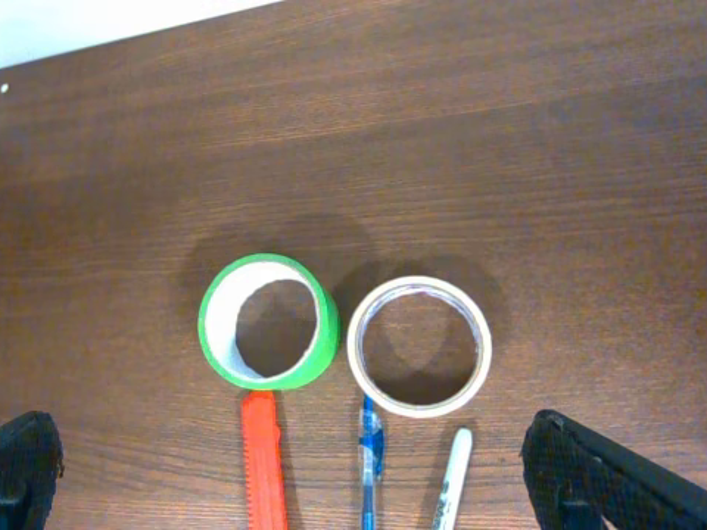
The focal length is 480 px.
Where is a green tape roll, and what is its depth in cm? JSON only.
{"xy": [261, 270], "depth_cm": 34.5}
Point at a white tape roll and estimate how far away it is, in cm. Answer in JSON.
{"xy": [408, 286], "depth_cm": 32.7}
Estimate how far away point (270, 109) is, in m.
0.420
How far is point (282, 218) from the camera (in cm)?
38.9
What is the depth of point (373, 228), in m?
0.365
